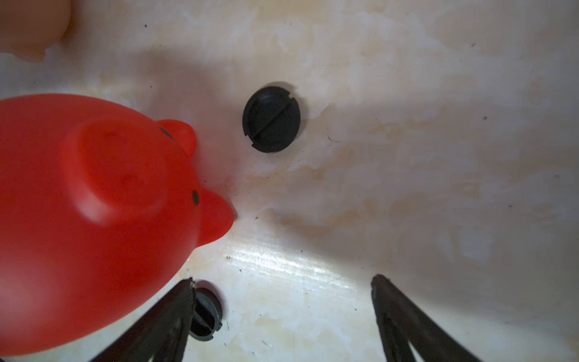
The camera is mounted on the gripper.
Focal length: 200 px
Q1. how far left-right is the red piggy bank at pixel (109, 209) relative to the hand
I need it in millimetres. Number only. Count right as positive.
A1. -61

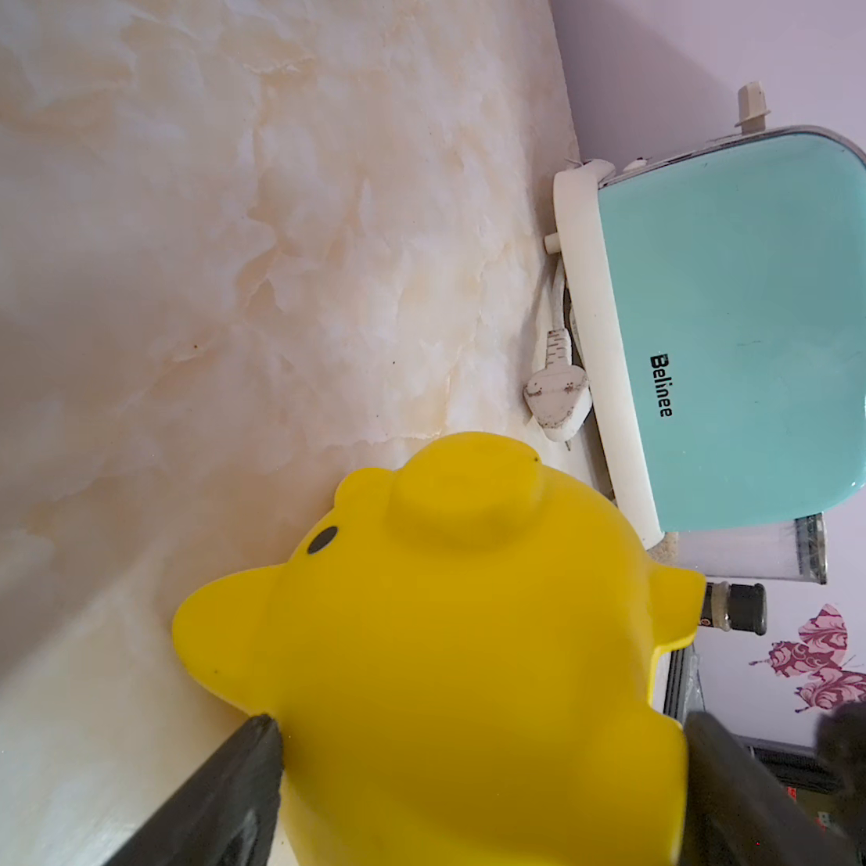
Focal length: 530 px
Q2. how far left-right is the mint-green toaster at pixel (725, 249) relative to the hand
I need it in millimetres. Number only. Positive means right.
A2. +160

